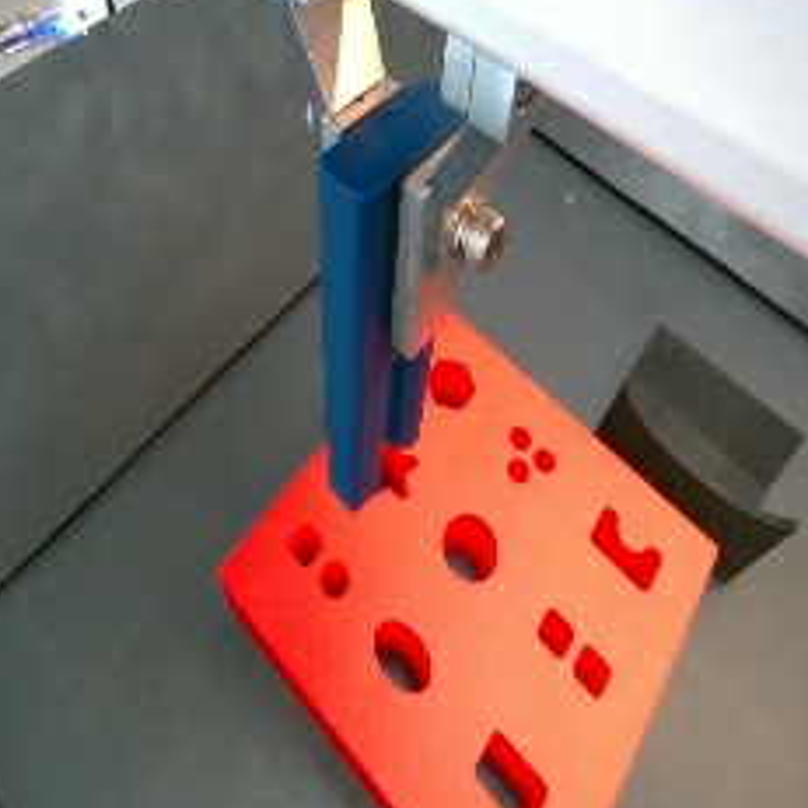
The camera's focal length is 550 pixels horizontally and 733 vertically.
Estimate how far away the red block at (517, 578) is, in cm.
31.6
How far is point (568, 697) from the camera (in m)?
0.312
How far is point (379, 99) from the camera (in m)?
0.136
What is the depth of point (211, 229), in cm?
43.8
